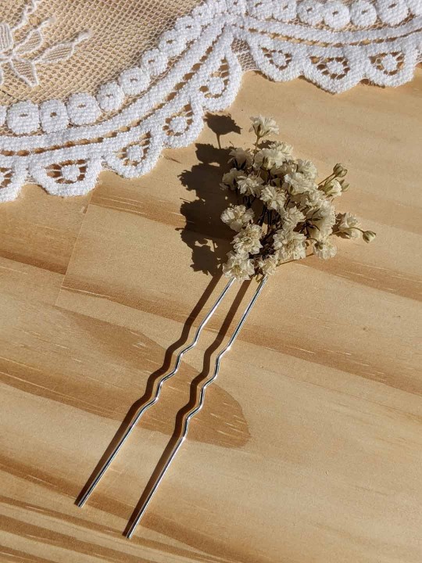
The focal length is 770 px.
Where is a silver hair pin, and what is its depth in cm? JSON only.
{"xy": [156, 398], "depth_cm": 14.0}
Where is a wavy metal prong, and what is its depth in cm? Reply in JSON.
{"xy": [194, 412], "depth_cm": 14.0}
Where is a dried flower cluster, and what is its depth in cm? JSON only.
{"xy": [280, 206], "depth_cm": 13.5}
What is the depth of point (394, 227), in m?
0.147
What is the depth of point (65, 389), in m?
0.141
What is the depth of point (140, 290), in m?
0.144
